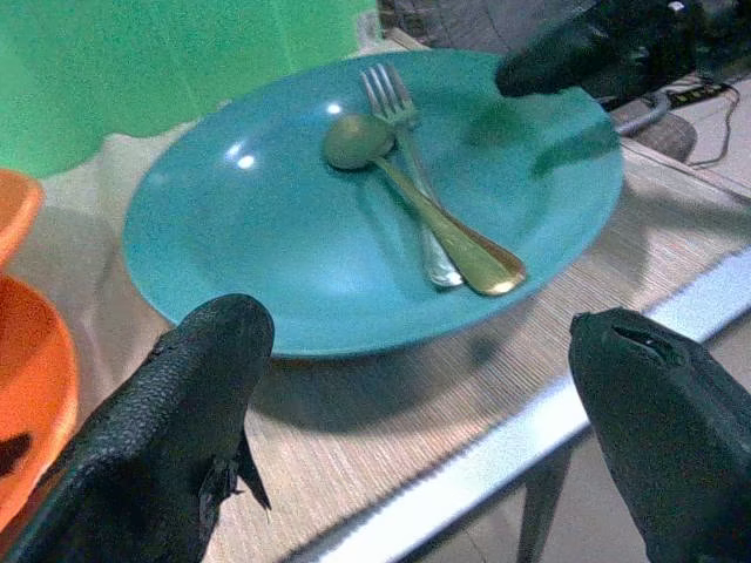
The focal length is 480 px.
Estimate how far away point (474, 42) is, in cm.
55.8
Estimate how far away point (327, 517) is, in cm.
15.6
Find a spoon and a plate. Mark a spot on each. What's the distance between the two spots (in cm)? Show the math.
Spoon: at (358, 140), depth ≈ 25.6 cm
Plate: at (241, 210), depth ≈ 25.1 cm
Difference across the image ≈ 7.2 cm
Depth difference = 25.6 − 25.1 = 0.5 cm
Distance = √(difference across the image² + depth difference²) = √(7.2² + 0.5²) = 7.2 cm
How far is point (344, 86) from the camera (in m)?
0.285
